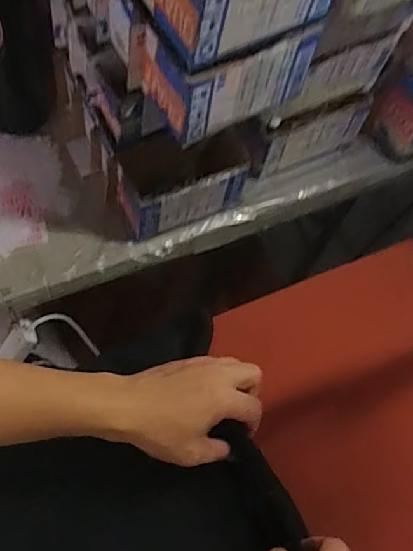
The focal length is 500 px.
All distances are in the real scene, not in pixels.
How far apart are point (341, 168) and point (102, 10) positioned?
1.343 ft

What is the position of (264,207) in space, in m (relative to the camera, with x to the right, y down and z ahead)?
(0.076, -0.082, 0.821)

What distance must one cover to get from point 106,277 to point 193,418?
1.307 feet

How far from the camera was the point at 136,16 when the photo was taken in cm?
60.4

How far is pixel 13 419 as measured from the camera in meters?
0.345

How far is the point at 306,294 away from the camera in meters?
0.577

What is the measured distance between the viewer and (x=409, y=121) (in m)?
0.843

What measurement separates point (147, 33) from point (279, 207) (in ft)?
1.055

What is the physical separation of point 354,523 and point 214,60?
0.463 metres

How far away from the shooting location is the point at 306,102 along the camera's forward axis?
0.782 m

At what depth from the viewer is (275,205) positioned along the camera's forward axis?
2.711 feet

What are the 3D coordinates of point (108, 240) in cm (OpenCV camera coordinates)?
(-14.4, -3.9, 75.0)

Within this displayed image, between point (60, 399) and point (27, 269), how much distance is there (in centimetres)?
38.5

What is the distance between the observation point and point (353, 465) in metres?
0.499

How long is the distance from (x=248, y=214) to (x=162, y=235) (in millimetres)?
138

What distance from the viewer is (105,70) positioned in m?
0.703

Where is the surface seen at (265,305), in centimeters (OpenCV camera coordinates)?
(6.0, 4.1, 56.6)

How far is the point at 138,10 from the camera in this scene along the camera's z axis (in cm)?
59.8
